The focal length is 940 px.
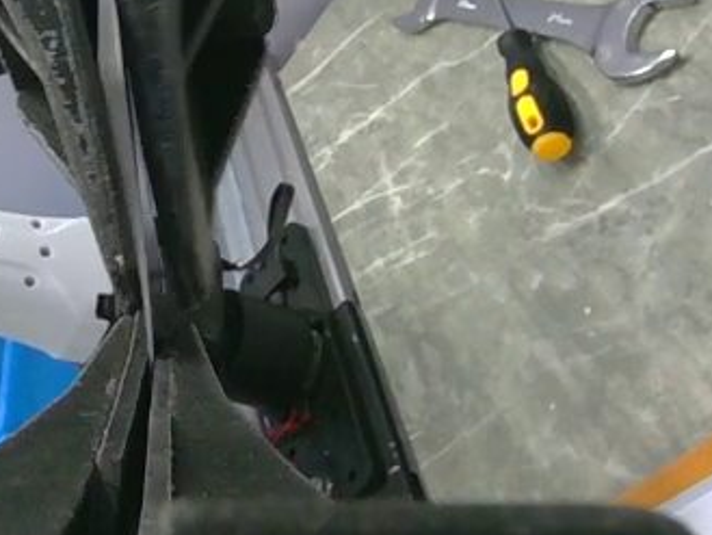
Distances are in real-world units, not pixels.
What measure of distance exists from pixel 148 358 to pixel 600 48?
38.6cm

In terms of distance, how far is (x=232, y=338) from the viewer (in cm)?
51.4

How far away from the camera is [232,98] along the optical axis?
7.33 inches

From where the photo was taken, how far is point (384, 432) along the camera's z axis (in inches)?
20.09

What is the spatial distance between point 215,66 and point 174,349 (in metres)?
0.080

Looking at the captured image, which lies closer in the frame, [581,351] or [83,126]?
[83,126]

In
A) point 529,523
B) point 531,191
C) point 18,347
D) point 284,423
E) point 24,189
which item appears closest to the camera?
point 529,523

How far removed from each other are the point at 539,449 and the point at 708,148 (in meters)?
0.145

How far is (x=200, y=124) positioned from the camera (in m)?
0.176

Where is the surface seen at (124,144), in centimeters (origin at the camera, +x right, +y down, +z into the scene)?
(-3.6, -1.9, 14.2)

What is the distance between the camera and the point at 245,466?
8.6 cm

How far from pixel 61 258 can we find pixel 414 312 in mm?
192

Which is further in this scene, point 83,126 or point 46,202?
point 46,202

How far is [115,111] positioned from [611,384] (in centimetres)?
31.6

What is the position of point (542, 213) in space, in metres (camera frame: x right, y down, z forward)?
(0.086, -0.027, 0.472)

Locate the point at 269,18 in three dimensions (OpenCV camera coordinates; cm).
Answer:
(-1.9, -5.4, 20.0)

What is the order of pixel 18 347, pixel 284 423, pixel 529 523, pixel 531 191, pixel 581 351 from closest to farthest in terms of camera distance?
pixel 529 523, pixel 581 351, pixel 531 191, pixel 284 423, pixel 18 347

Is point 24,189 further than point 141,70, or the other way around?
point 24,189

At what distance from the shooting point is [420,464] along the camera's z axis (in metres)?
0.487

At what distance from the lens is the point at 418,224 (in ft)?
1.776

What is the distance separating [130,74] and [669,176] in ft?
1.064

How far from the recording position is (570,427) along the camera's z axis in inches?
16.71

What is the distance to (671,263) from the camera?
0.409m
